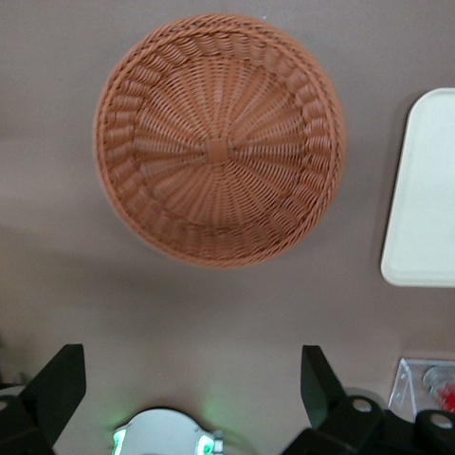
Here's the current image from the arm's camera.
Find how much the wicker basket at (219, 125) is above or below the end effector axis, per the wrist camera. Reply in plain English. According to the wrist camera, the wicker basket sits relative to the claw's center line at 13 centimeters up.
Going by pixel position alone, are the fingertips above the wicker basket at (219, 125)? No.
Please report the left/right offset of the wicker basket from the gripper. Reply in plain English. For the fingers to line up with the wicker basket, the hand should shift 1 centimeter right.
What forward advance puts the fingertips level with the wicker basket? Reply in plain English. In the pointing direction, the distance still to close between the jaws and the wicker basket is 32 centimeters.
